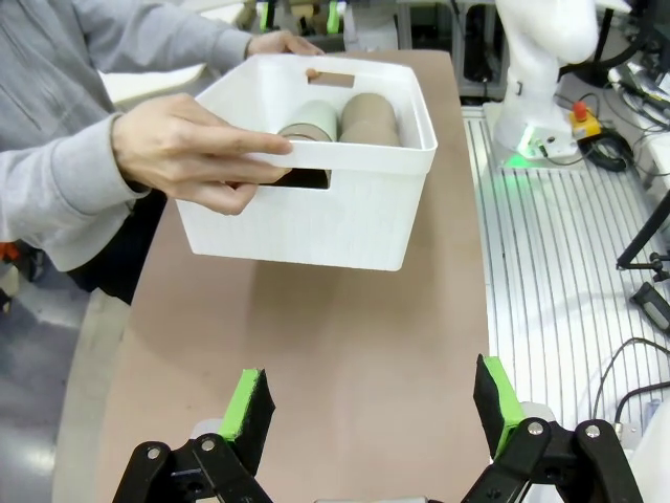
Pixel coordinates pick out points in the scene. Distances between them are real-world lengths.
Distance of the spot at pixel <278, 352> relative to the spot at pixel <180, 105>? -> Around 38.4 cm.
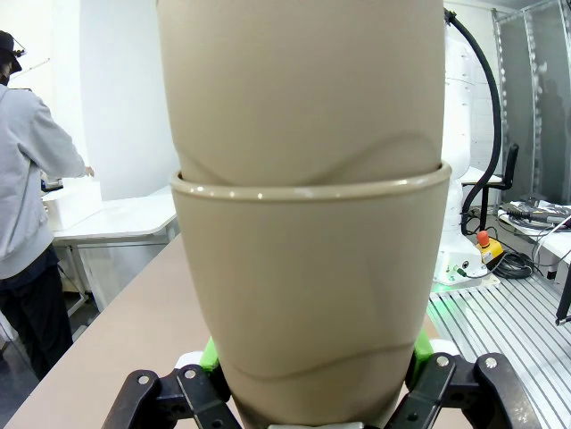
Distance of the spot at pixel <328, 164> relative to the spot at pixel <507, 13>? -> Around 470.8 cm.
